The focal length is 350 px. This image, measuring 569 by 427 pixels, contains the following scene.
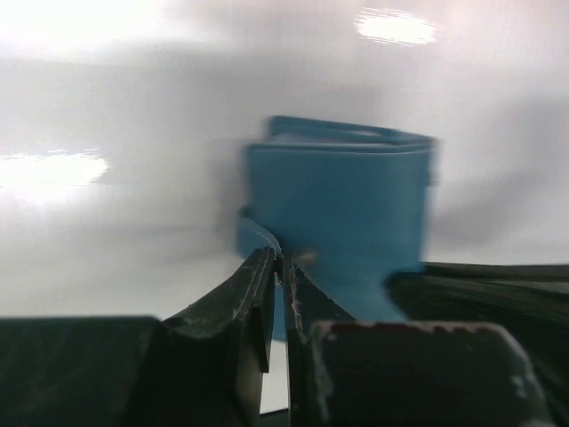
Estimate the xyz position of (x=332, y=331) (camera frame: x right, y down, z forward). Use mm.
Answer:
(4, 11, 33)

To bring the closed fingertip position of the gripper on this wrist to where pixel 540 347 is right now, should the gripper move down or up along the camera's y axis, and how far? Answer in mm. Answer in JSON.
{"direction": "down", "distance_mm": 30}

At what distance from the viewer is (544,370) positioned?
0.395ft

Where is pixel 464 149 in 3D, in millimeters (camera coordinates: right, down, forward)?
(101, -39, 198)

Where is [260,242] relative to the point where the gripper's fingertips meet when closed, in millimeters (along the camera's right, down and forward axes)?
(-9, -4, 12)

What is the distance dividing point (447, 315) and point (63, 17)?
7.29 inches

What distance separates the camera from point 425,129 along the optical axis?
0.608 ft

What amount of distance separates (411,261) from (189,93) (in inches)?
4.63

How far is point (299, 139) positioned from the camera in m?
0.156

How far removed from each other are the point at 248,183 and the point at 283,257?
0.151 ft

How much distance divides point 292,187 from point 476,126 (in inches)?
4.69

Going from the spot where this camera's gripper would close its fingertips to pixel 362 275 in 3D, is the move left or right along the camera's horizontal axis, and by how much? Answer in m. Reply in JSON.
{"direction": "right", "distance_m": 0.037}

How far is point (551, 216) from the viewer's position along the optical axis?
24.5 cm

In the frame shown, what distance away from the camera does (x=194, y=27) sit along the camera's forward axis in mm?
135

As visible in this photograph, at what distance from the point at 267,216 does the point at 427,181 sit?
2.79 inches

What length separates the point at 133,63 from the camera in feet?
0.442

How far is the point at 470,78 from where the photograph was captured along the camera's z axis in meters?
0.180

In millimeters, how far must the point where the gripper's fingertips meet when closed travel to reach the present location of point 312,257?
17

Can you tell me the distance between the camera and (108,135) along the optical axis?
0.467ft

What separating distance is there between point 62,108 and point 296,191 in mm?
98

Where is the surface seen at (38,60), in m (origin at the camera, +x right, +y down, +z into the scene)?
(-0.091, -0.057, 0.125)

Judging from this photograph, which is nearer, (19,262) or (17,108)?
(17,108)

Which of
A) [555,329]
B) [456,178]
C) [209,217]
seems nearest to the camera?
[555,329]

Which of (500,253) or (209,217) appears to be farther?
(500,253)

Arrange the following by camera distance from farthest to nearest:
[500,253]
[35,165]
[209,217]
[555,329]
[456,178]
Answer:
[500,253]
[456,178]
[209,217]
[35,165]
[555,329]

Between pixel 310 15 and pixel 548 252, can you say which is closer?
pixel 310 15

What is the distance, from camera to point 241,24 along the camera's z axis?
0.140m
